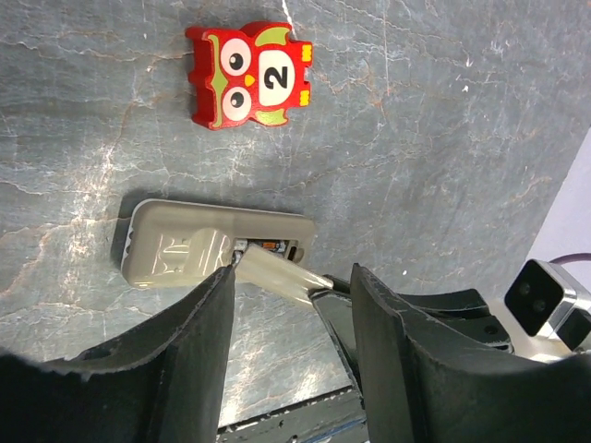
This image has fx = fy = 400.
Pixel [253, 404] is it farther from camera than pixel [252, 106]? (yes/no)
Yes.

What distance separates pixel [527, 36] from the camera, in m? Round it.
Approx. 0.43 m.

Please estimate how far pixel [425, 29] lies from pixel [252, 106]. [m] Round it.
Approx. 0.18 m.

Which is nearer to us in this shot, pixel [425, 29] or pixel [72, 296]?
Pixel [72, 296].

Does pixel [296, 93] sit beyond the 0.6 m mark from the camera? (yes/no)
No.

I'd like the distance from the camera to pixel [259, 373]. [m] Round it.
Approx. 0.34 m.

